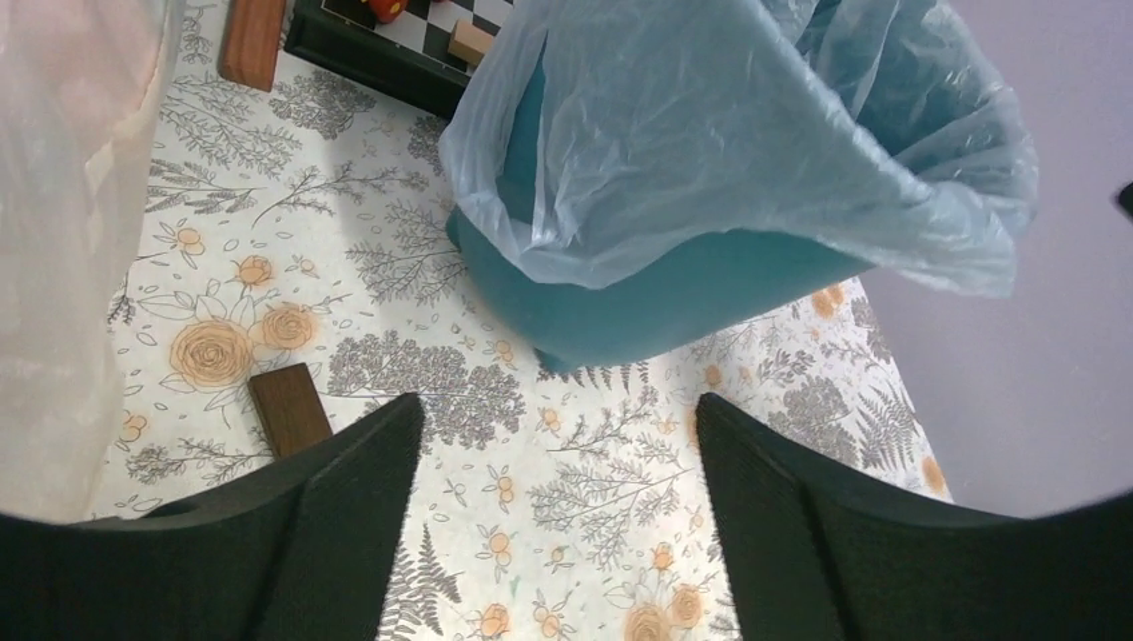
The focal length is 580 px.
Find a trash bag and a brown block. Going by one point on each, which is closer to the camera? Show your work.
Trash bag: pixel (808, 119), depth ≈ 18.8 cm
Brown block: pixel (285, 397), depth ≈ 30.9 cm
Comparison: 18.8 < 30.9
Answer: trash bag
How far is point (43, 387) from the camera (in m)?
0.142
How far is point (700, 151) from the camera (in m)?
0.213
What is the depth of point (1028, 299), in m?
0.663
